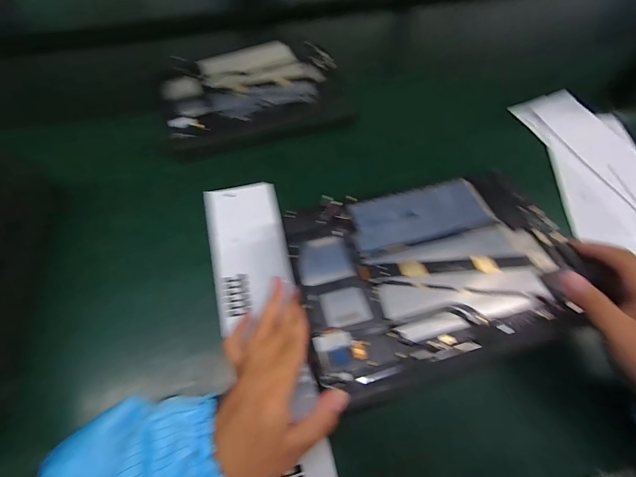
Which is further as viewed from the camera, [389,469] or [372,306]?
[389,469]

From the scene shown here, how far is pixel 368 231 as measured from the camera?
0.283 metres

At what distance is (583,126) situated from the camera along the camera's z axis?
0.422m

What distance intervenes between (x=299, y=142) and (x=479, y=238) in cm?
23.8

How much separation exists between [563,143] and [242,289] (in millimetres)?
442

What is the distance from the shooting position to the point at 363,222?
288 millimetres

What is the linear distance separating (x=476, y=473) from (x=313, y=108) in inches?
17.10

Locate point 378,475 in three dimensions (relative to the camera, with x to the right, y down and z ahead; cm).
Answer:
(6.0, 23.8, 32.1)

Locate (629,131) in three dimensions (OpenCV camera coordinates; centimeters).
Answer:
(42.1, -14.5, 42.6)

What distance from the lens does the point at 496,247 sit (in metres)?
0.285

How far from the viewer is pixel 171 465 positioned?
0.616ft

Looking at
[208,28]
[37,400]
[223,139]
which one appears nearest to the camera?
[37,400]

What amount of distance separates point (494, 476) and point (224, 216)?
0.364 metres

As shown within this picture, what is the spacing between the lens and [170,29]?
1.192 metres

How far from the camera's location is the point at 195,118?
0.387 m

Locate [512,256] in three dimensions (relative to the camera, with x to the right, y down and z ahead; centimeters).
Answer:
(17.3, 1.6, 28.1)

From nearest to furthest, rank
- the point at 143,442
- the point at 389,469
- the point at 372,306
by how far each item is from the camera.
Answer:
the point at 143,442 < the point at 372,306 < the point at 389,469

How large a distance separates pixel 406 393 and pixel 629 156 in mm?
404

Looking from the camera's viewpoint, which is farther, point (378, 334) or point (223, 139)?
point (223, 139)

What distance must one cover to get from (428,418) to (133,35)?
1575mm

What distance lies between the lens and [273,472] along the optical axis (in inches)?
7.72

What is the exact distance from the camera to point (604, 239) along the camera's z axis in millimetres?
364

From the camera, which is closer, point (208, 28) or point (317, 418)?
point (317, 418)
